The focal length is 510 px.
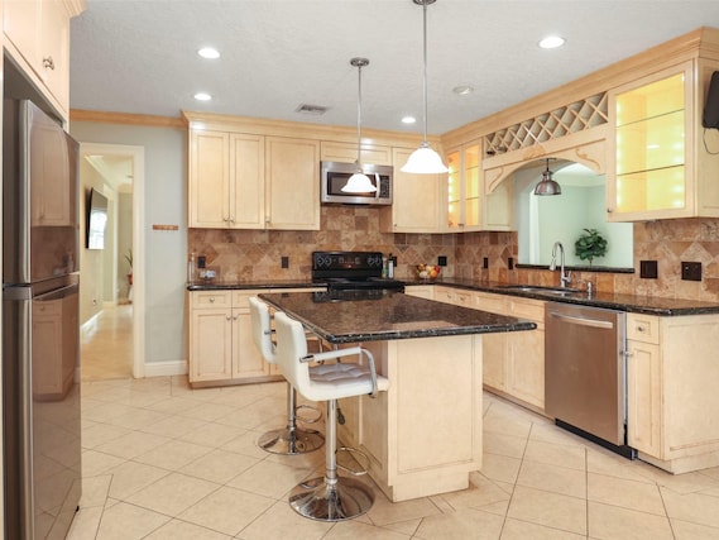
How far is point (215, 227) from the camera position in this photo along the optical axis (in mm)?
4704

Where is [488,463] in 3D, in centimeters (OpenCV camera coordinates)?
(73, 110, 286)

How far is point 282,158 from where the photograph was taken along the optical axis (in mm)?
4903

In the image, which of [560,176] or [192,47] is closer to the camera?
[192,47]

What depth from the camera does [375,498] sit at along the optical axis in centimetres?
243

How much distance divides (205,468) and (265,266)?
258 cm

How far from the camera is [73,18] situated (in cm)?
275

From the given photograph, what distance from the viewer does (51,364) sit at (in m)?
1.83

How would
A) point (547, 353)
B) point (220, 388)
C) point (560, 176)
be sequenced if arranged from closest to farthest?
point (547, 353) → point (220, 388) → point (560, 176)

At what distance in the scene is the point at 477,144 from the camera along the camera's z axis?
4.87 meters

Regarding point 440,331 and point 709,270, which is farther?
point 709,270

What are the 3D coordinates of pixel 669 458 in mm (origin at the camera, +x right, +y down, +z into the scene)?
(1663, 1011, 2674)

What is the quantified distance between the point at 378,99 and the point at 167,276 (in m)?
2.58

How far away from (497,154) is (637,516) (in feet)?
10.3

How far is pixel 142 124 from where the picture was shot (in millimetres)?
4774

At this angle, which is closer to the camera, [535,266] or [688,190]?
[688,190]

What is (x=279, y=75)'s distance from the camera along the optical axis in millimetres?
3572

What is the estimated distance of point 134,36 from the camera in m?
2.96

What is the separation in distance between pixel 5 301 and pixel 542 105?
373 centimetres

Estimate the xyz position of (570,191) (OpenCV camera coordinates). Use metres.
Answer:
(2.42, -0.90, 5.75)

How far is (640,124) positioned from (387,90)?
1.78 meters

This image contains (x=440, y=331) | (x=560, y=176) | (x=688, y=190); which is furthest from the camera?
(x=560, y=176)

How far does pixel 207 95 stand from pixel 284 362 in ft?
8.73
